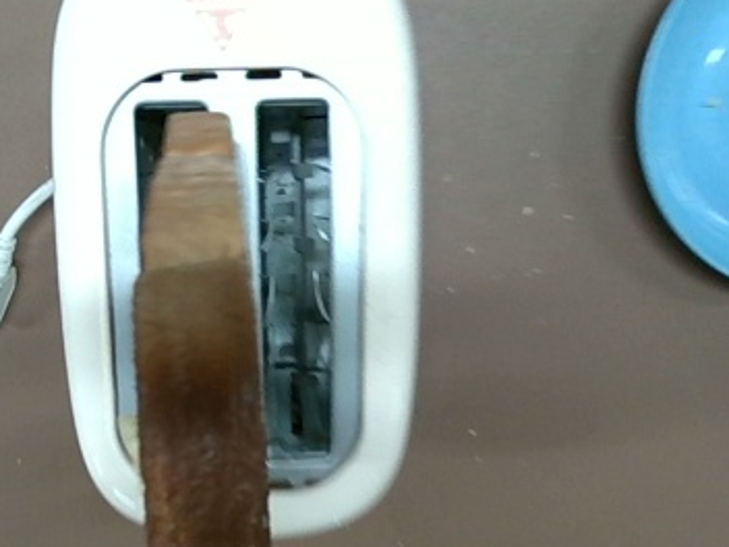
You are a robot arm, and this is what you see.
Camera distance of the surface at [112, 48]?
26.0 centimeters.

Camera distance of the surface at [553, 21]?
43.5 centimeters.

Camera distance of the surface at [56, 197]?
27.0 centimeters.

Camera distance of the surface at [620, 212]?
45.4 centimeters.

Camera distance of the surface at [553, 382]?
46.6 centimeters.

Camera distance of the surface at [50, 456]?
44.3 centimeters.

